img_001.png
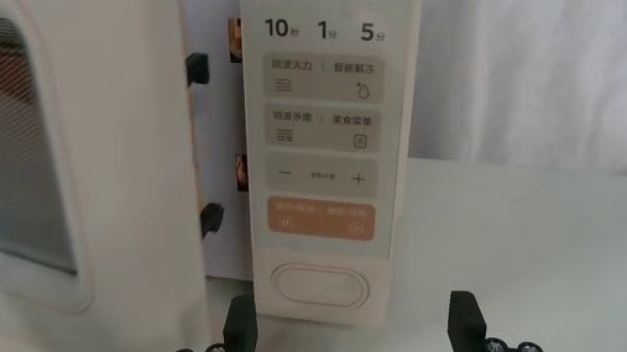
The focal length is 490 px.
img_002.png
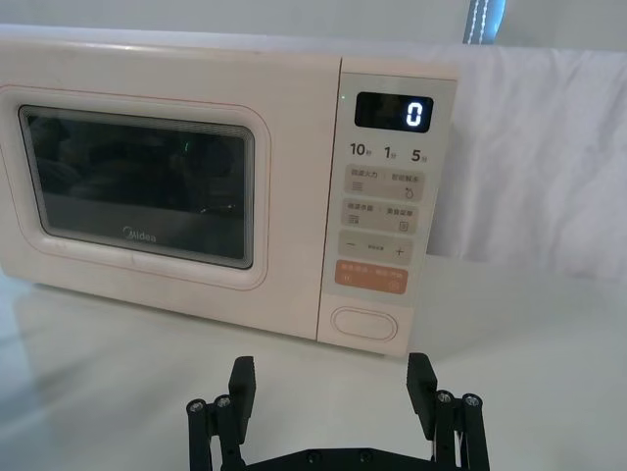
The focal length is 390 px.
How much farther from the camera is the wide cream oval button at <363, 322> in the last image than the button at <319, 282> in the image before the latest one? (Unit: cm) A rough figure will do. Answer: 5 cm
